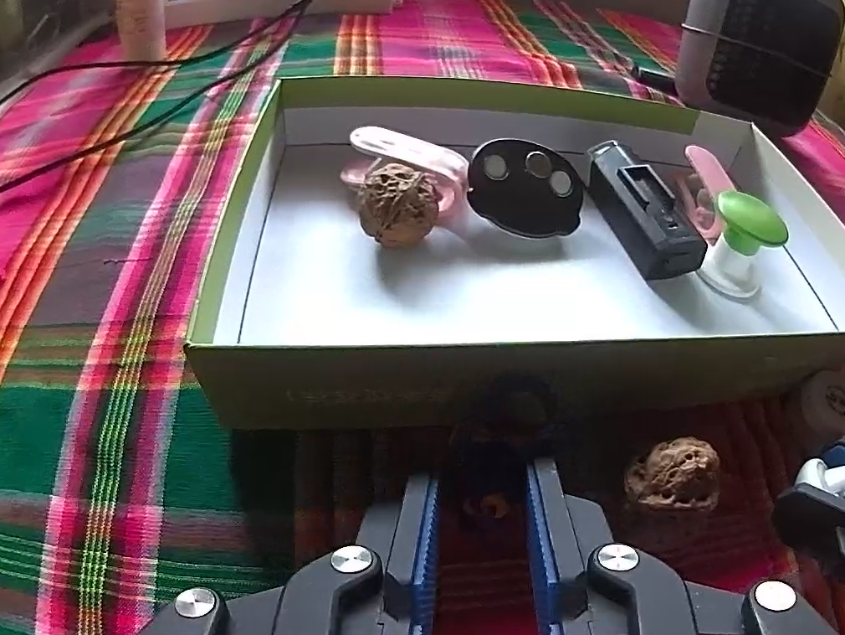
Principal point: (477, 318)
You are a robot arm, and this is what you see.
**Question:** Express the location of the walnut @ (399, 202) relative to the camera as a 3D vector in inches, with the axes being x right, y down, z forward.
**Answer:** [-1.0, -1.6, 6.4]

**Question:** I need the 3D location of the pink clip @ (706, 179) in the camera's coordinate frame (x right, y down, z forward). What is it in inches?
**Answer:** [3.9, -2.6, 8.1]

